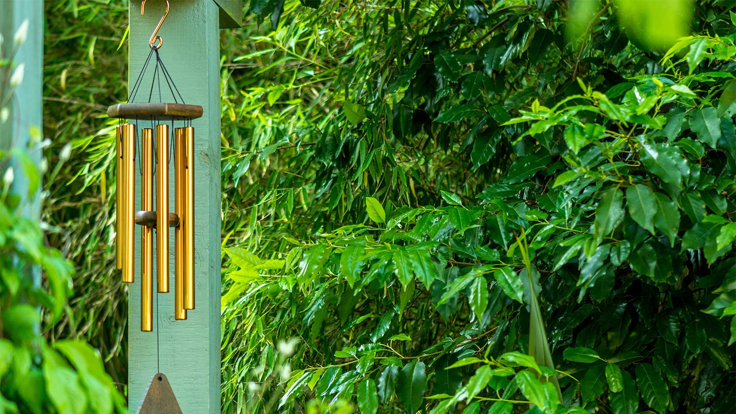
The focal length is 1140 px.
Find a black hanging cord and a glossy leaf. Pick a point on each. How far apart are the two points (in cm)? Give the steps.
Black hanging cord: at (139, 79), depth: about 196.8 cm
Glossy leaf: at (642, 206), depth: about 161.4 cm
Difference across the image: about 81.0 cm
Depth difference = 196.8 - 161.4 = 35.4 cm
Total distance = sqrt(difference across the image^2 + depth difference^2) = sqrt(81.0^2 + 35.4^2) = 88.4 cm
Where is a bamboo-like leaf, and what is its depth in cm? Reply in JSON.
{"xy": [537, 318], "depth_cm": 162.8}
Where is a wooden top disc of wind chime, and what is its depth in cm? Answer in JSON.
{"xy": [155, 111], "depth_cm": 180.4}
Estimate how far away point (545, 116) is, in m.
1.629
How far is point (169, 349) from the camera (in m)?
1.930
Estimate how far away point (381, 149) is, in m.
2.360
